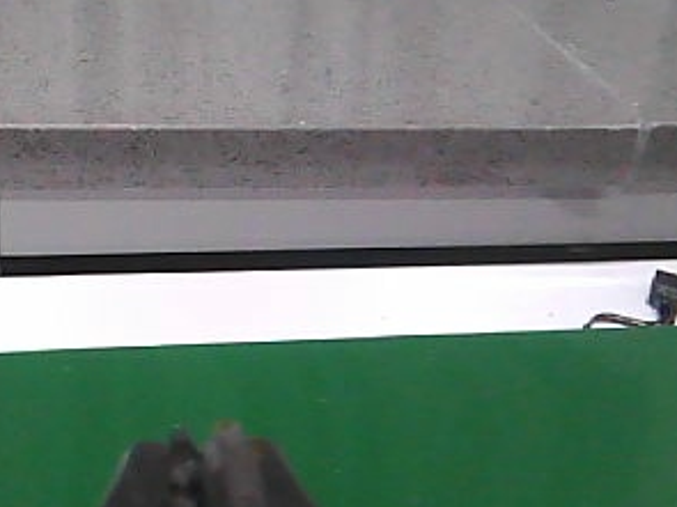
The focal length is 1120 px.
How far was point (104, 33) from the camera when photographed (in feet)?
2.406

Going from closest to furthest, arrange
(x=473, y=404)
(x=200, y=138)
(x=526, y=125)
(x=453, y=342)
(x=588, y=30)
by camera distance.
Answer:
(x=473, y=404), (x=453, y=342), (x=200, y=138), (x=526, y=125), (x=588, y=30)

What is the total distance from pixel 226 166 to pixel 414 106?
0.401ft

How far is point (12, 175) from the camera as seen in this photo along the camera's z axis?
1.990ft

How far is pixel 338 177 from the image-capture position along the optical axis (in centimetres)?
65.8

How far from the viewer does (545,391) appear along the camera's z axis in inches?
19.00

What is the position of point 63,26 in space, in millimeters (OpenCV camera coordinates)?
(-184, -152, 738)

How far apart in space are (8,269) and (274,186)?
0.542 ft

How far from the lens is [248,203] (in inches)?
26.14

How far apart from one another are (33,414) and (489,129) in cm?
34.1

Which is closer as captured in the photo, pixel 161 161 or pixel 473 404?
pixel 473 404

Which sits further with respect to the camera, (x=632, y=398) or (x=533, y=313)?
(x=533, y=313)

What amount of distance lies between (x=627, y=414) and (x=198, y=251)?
29.0cm

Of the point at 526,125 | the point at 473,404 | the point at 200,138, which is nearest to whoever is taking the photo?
the point at 473,404

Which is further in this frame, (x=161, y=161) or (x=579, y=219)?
(x=579, y=219)

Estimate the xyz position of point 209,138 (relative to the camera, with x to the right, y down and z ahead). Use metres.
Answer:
(-0.072, -0.064, 0.625)

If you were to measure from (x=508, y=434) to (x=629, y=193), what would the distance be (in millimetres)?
307

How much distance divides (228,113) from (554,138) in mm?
191

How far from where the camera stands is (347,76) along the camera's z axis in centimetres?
71.4

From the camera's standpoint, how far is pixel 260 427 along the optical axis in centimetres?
43.8

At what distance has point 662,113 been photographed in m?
0.709

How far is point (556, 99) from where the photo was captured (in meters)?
0.715

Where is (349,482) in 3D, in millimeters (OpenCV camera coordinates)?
(4, 84, 417)
